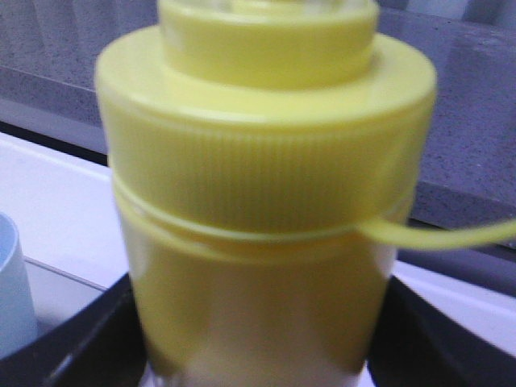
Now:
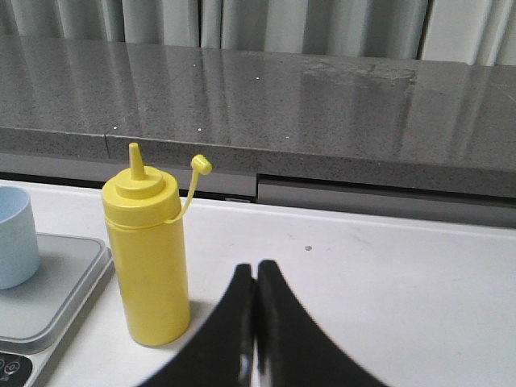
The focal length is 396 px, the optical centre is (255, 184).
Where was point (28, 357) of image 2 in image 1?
out of view
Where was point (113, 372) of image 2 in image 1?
out of view
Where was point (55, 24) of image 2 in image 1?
out of view
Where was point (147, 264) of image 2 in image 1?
out of view
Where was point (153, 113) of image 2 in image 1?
hidden
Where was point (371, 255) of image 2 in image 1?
out of view
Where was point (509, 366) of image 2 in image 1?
out of view
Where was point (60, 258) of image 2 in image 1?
hidden
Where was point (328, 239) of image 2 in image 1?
out of view
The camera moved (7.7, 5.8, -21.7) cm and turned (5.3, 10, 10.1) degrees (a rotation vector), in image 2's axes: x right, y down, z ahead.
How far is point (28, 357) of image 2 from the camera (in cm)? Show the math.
Same point in image 1: out of view, so can't triangulate
Depth ~ 34.8 cm
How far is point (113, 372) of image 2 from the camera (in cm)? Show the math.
Same point in image 1: out of view, so can't triangulate
Depth ~ 35.9 cm
